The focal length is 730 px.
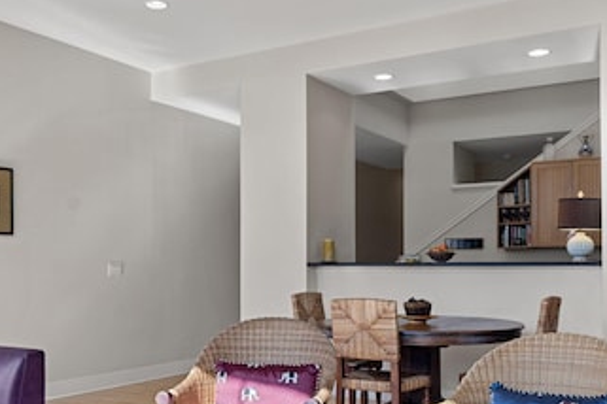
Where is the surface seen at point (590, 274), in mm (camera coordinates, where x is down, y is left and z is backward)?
(531, -2056, -5353)

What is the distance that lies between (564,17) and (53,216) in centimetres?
427

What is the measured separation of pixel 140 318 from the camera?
7.05m

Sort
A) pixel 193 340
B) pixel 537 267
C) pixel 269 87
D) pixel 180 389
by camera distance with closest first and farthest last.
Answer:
pixel 180 389 < pixel 537 267 < pixel 269 87 < pixel 193 340

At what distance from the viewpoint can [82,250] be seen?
6.45 m

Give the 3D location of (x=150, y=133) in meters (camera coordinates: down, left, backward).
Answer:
(-0.68, 1.52, -7.29)

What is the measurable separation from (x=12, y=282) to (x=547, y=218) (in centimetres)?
550

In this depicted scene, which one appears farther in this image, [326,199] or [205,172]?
[205,172]

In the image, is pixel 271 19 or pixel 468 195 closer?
pixel 271 19

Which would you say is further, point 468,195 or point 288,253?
point 468,195

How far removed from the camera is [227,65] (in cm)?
679

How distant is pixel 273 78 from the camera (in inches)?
256

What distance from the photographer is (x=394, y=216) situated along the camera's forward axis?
1236cm

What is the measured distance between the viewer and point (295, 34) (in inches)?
243

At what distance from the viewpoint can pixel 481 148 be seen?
32.6ft

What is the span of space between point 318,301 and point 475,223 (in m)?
3.95

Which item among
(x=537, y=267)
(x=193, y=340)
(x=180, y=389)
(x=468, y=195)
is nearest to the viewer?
(x=180, y=389)

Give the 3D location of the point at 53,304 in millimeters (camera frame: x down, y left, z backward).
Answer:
(880, 2137, -6117)

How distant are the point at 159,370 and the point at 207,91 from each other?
110 inches

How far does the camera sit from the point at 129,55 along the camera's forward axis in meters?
6.76

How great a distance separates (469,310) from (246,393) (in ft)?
11.0

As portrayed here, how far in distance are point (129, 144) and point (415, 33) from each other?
9.46 ft

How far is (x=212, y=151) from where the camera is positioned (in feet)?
26.7
